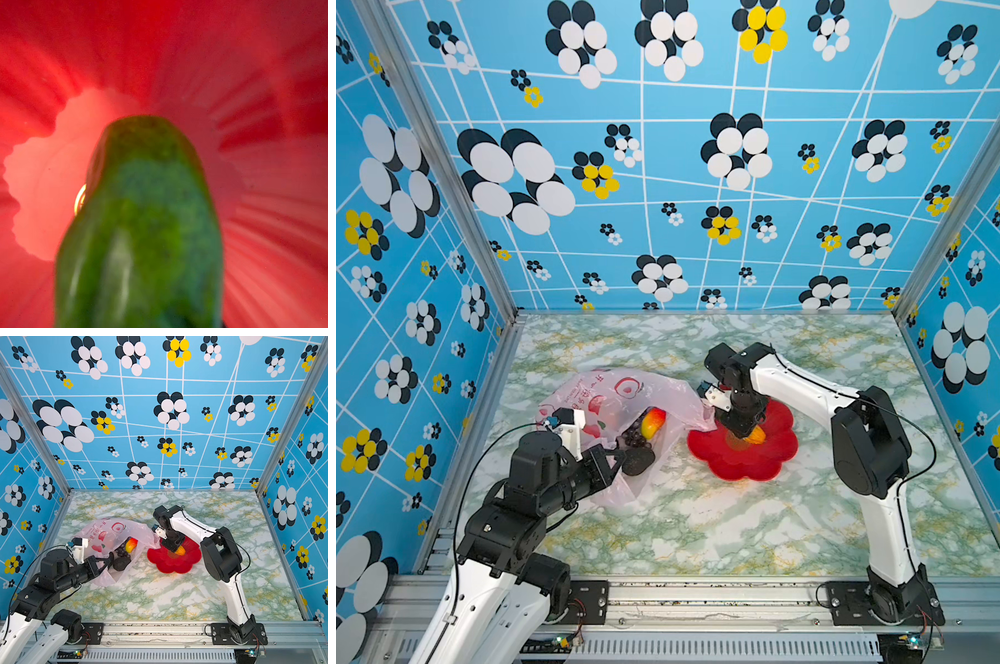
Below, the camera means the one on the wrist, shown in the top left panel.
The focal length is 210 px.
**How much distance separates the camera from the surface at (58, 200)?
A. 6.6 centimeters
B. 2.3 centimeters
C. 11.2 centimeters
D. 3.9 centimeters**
C. 11.2 centimeters

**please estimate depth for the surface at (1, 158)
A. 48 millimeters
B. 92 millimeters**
B. 92 millimeters

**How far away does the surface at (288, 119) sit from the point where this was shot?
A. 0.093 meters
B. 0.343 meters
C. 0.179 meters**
A. 0.093 meters

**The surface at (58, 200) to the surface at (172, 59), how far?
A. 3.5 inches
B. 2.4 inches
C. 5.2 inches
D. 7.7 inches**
A. 3.5 inches

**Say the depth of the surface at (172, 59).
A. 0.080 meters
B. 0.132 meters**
A. 0.080 meters

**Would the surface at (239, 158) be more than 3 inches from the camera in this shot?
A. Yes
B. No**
A. Yes

